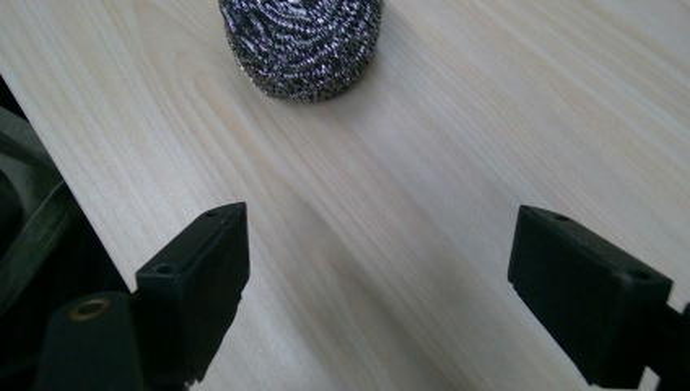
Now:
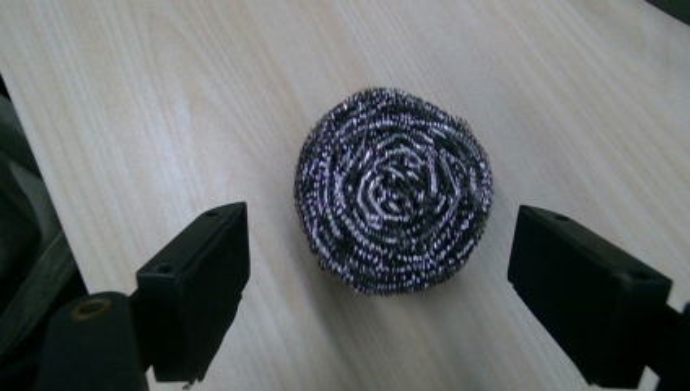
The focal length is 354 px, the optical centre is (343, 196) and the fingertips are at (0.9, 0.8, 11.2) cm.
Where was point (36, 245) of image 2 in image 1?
[19, 219]
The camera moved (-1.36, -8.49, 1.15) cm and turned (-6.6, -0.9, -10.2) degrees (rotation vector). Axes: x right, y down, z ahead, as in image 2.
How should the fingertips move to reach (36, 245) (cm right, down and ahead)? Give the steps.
In image 1: (19, 219)
Lens distortion: small
Without the rotation = (19, 219) rotated by (6.6, 0.9, 10.2) degrees = (31, 121)
Shift in y = 121 − 245 = -124 px
Pixels from centre = 121 − 196 = -75 px
Depth = (focal length × move down − pixels from centre × move ahead) ÷ shift = (354 × (-8.49) − (-75) × 1.15) ÷ (-124) = (-3005.46 − (-86.25)) ÷ (-124) = -2919.21 ÷ (-124) = 23.5 cm
Right of the camera ≈ -20.6 cm
Down from the camera ≈ 3.3 cm
From the fingertips = (right, down, depth) − fingertips = (-20.6, 3.3, 23.5) − (0.9, 0.8, 11.2) = (-21.5, 2.5, 12.3) cm
Would closing now pinch that exact spot? no
